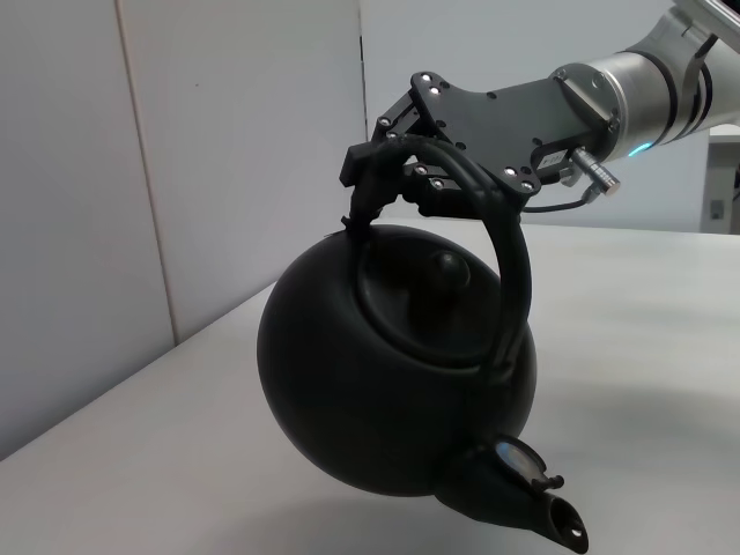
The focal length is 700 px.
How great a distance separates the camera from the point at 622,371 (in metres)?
0.51

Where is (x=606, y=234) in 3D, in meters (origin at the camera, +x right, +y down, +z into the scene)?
(0.276, -0.053, 0.803)

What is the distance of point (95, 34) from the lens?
1.630 feet

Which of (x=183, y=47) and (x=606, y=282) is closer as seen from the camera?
(x=183, y=47)

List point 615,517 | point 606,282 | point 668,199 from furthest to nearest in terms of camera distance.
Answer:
point 668,199 > point 606,282 > point 615,517

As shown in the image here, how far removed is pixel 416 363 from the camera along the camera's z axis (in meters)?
0.26

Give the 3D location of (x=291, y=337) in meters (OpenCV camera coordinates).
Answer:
(-0.027, 0.022, 0.275)

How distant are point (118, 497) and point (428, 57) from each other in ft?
2.00

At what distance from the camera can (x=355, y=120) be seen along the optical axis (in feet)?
2.82

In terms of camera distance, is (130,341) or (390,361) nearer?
(390,361)

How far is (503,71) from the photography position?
0.80m

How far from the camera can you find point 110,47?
51.0cm

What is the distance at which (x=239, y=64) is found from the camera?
0.65 meters

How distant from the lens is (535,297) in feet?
2.13

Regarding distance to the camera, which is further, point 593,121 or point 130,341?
point 130,341

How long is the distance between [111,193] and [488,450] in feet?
1.25

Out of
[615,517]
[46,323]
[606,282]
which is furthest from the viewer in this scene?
[606,282]

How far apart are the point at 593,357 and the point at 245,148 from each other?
36.4 cm

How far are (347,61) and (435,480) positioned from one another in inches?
25.90

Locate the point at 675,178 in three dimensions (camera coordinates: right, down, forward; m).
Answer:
(0.342, -0.111, 0.776)

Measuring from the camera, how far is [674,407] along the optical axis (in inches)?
18.10

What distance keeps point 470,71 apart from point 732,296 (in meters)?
0.38

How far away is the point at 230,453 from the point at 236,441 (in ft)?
0.04
